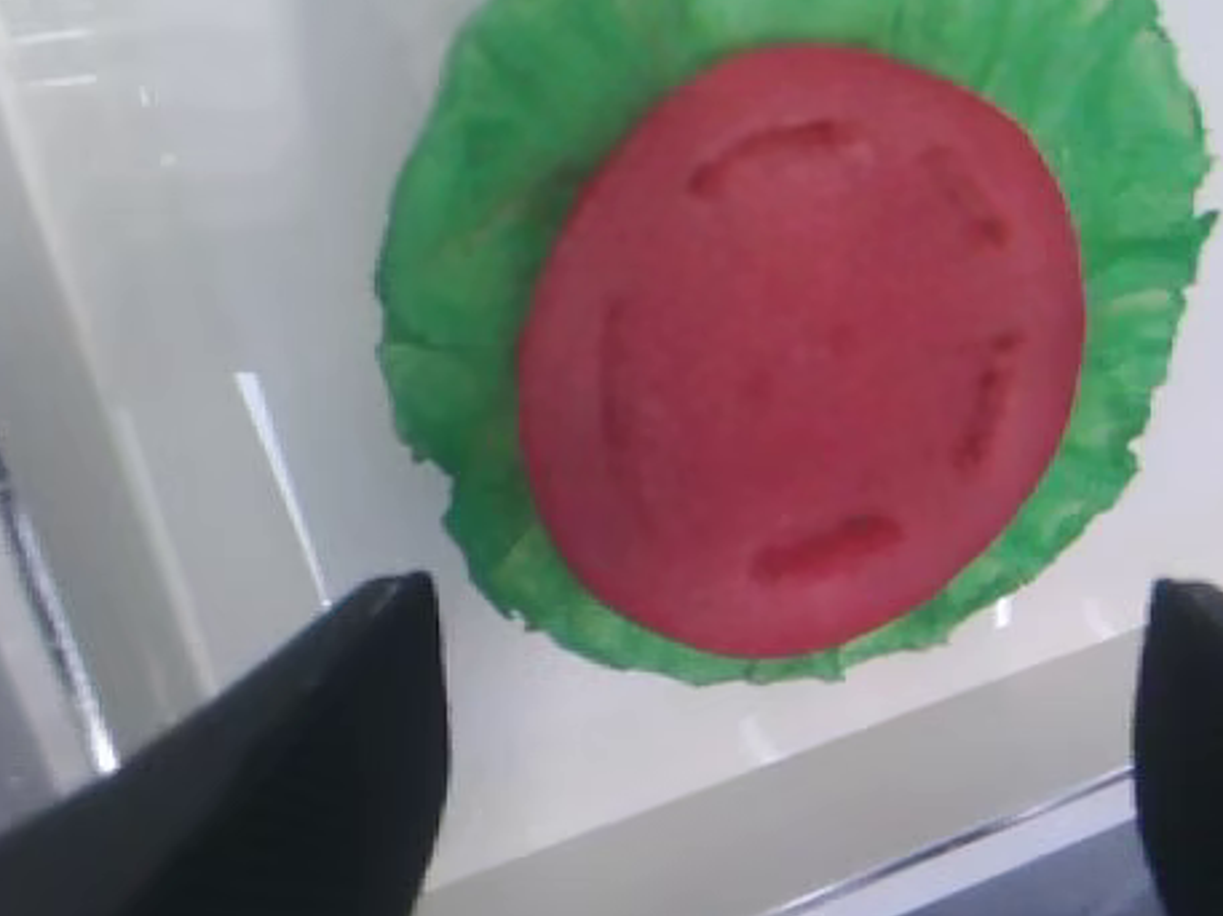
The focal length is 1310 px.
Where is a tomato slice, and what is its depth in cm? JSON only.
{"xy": [801, 346], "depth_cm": 17.4}
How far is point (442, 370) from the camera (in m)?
0.165
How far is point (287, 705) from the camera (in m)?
0.091
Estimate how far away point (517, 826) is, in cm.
21.1
